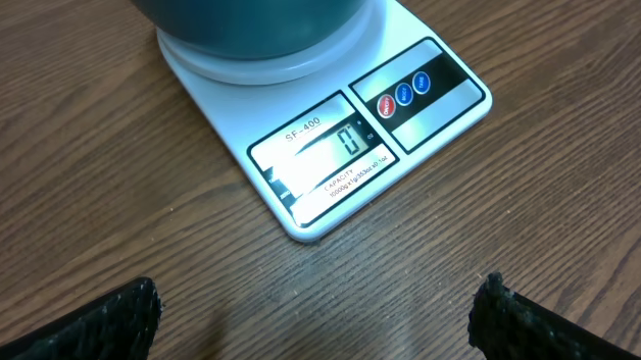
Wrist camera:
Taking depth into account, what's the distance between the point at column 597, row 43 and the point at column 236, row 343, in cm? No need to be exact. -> ~31 centimeters
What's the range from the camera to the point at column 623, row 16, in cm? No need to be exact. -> ~25 centimeters
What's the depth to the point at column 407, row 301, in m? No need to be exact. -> ~0.17 meters
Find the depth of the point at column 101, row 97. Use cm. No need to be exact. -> ~23 centimeters
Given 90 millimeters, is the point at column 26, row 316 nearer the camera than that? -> no
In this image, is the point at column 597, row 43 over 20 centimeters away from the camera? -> yes
